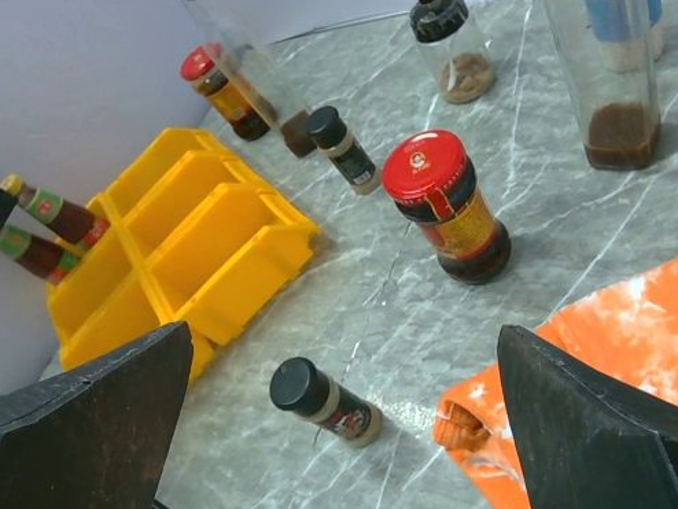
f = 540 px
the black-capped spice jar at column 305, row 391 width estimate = 3.4 cm.
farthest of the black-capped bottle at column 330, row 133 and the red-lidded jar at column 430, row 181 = The black-capped bottle.
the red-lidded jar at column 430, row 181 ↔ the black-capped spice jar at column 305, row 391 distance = 17.3 cm.
